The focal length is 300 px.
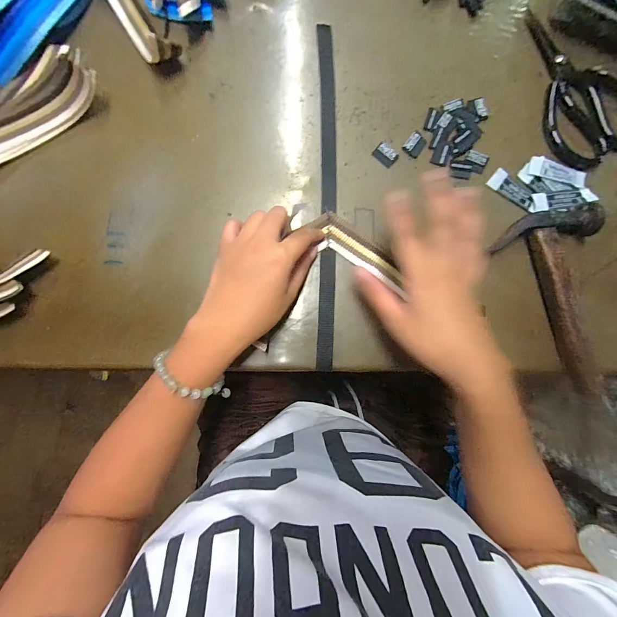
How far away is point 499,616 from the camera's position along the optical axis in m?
0.161

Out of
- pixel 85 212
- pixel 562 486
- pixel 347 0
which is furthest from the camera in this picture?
pixel 562 486

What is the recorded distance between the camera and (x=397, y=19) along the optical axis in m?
0.338

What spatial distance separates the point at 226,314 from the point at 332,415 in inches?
8.50

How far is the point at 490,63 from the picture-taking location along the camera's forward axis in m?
0.339

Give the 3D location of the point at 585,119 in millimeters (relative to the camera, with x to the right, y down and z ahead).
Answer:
(304, -207, 333)

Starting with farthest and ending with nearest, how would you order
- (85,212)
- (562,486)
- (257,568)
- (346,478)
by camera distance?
(562,486) → (85,212) → (346,478) → (257,568)

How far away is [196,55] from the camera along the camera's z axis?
12.81 inches

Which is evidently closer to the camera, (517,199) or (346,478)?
(346,478)

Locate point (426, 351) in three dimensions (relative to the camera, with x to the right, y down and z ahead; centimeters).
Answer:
(9.2, 3.3, 23.6)

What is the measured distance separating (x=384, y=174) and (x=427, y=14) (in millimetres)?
196

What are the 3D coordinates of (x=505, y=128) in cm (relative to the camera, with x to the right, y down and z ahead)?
(21.5, -19.7, 33.1)

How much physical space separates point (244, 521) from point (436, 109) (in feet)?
1.361

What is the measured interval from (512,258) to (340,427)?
0.297 metres

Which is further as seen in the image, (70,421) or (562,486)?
(562,486)

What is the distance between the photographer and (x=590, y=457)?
1.643ft

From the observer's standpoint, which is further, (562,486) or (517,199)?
(562,486)

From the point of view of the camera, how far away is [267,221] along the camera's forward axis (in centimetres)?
25.9

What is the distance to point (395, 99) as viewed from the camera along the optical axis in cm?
33.1

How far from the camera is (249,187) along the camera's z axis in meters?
0.316

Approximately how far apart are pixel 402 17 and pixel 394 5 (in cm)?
1.6

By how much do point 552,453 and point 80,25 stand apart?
944 mm

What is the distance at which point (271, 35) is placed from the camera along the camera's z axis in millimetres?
330
